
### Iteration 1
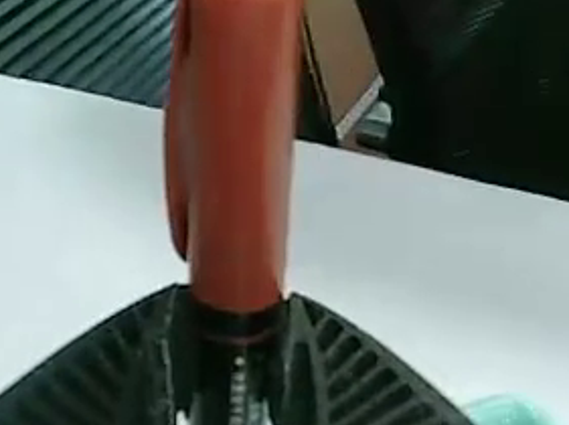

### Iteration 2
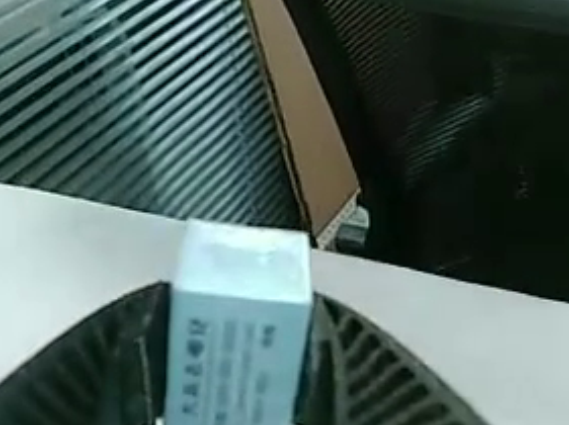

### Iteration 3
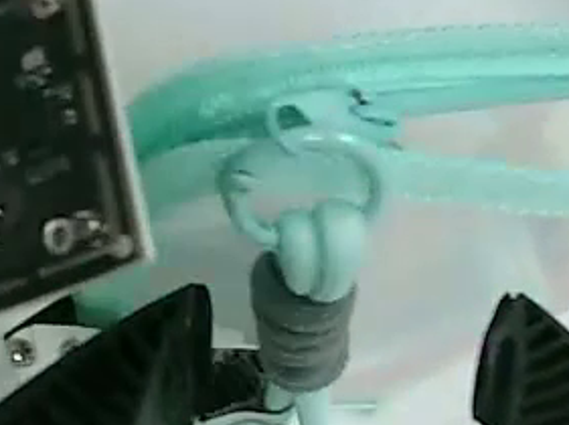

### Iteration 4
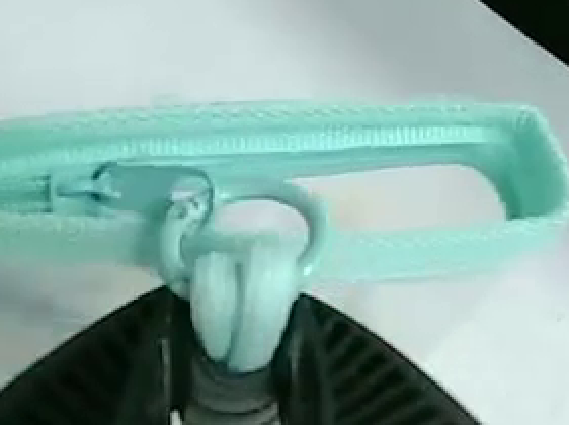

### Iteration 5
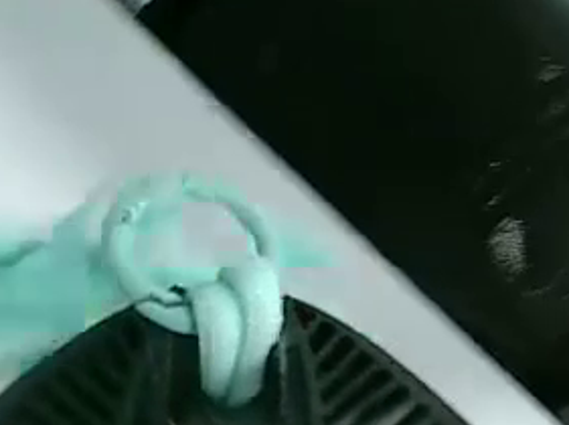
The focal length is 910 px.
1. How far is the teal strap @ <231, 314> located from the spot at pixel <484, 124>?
15.0 inches
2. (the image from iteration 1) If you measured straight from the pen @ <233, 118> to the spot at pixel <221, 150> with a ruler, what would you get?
0.2 inches
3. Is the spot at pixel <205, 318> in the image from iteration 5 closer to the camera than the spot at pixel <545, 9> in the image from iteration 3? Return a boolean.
true
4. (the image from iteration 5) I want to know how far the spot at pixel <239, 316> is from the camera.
5.1 inches
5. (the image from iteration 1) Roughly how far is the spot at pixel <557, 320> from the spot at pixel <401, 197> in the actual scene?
4.4 inches
